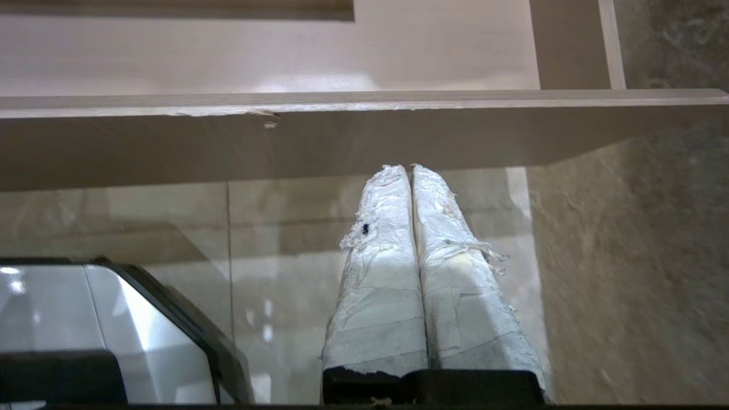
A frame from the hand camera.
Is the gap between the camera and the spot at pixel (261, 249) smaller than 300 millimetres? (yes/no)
No
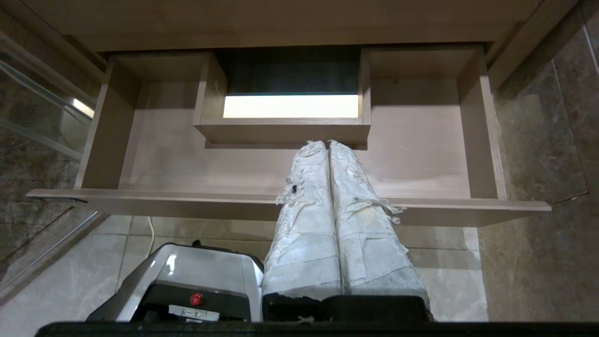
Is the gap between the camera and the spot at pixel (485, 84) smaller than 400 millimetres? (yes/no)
No
